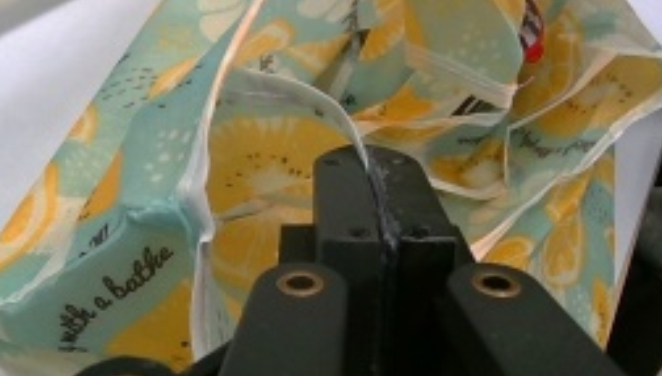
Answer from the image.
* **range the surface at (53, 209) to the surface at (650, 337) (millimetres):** 377
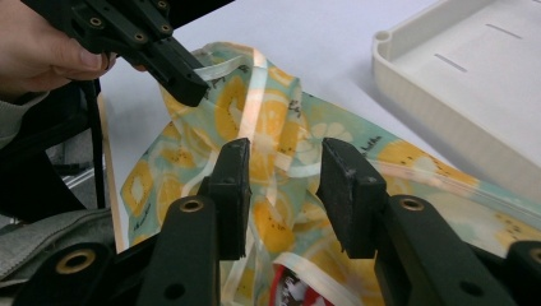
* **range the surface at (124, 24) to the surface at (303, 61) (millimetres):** 200
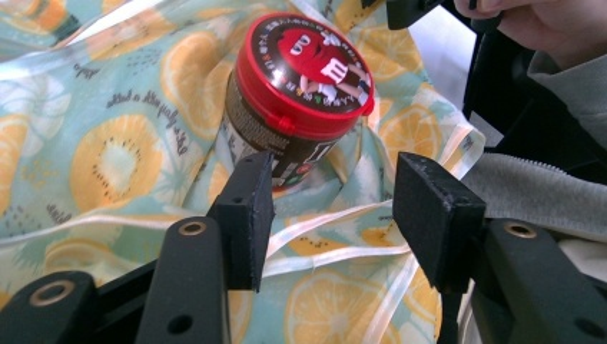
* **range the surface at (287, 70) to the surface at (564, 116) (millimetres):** 379
